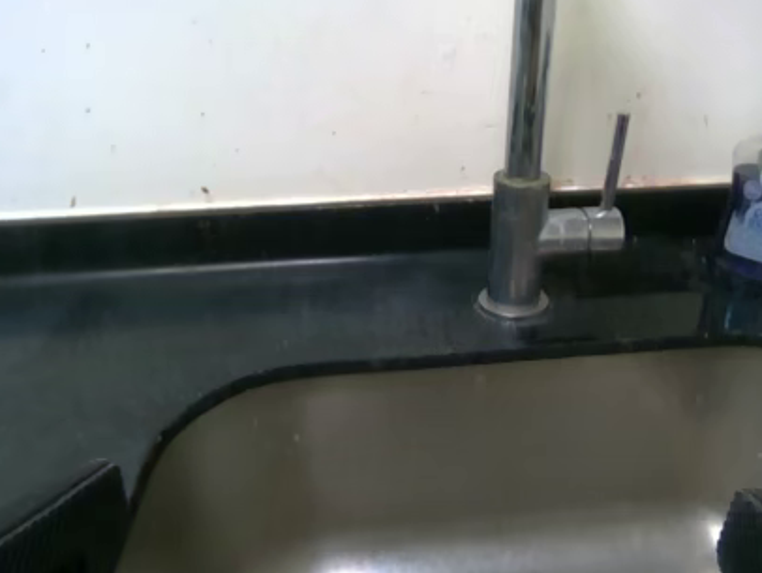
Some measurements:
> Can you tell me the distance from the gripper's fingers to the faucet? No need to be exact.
Roughly 33 cm.
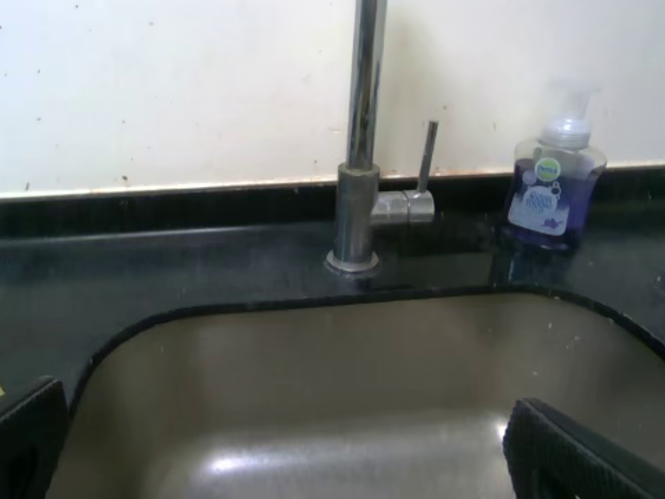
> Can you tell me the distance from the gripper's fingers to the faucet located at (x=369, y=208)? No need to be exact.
Roughly 33 cm.
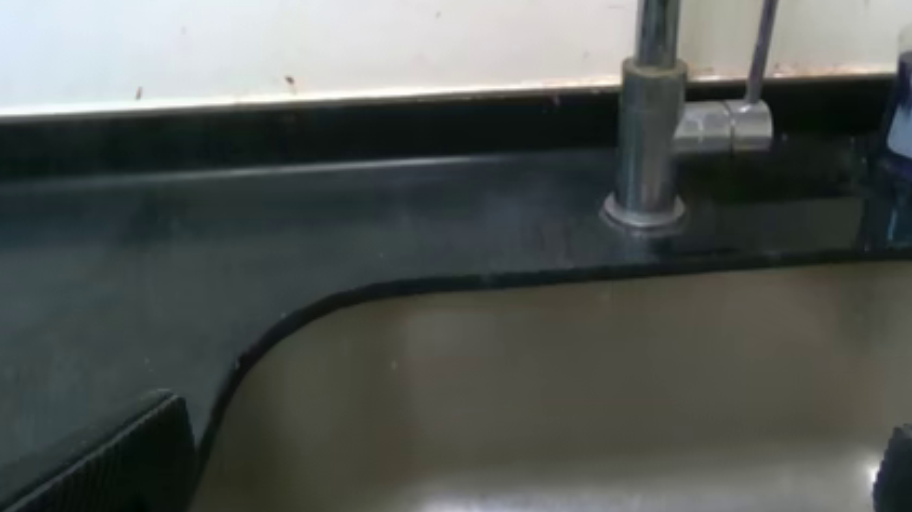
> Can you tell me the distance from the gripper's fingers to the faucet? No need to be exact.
Roughly 33 cm.
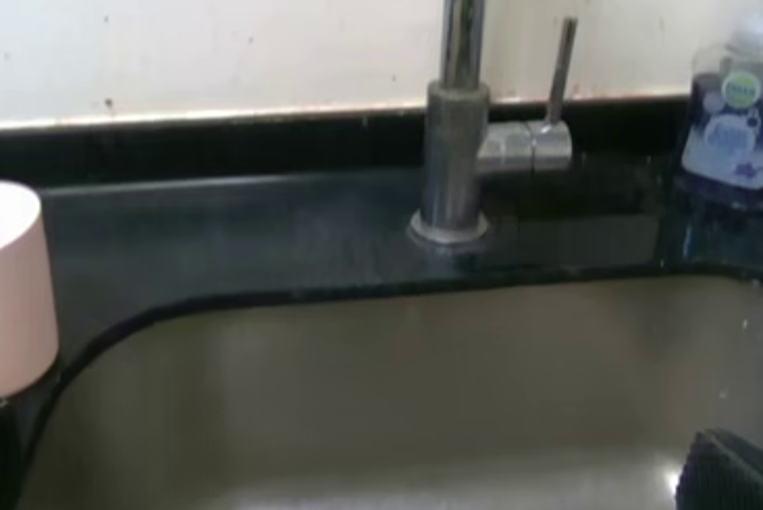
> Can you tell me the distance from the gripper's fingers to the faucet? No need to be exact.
Roughly 33 cm.
